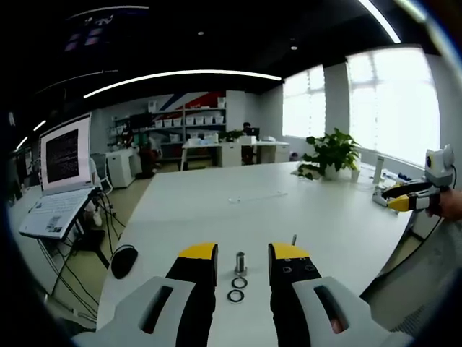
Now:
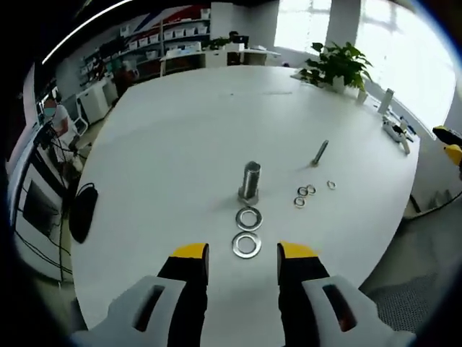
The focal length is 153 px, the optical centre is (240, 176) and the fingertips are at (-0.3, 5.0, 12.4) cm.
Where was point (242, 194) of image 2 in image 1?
[236, 270]
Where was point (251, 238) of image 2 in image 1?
[240, 293]
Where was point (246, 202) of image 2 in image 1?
[238, 274]
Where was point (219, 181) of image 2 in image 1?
[223, 262]
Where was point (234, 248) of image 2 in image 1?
[228, 298]
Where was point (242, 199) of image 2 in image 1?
[236, 272]
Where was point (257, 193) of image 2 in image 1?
[245, 269]
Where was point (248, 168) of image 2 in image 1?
[238, 255]
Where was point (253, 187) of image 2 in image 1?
[241, 266]
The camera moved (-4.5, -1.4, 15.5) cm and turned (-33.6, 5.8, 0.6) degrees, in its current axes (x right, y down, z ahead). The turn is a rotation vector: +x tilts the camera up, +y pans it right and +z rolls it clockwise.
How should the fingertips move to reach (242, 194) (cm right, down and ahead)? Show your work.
Match in image 1: (236, 270)
Lens distortion: too large to triangulate
Depth by eye ≈ 20.7 cm
Right of the camera = (x − centre x) × depth ÷ focal length = (242 − 240) × 20.7 ÷ 153 = 0.3 cm
Down from the camera = (y − centre y) × depth ÷ focal length = (194 − 176) × 20.7 ÷ 153 = 2.4 cm
Offset = (right, down, depth) − fingertips = (0.3, 2.4, 20.7) − (-0.3, 5.0, 12.4) = (0.6, -2.6, 8.3) cm
Between the fingers? no
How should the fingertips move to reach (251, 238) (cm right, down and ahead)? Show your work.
Match in image 1: (240, 293)
Lens distortion: too large to triangulate
Depth by eye ≈ 18.5 cm
Right of the camera ≈ 1.4 cm
Down from the camera ≈ 7.8 cm
Offset = (right, down, depth) − fingertips = (1.4, 7.8, 18.5) − (-0.3, 5.0, 12.4) = (1.7, 2.8, 6.1) cm
Between the fingers? no
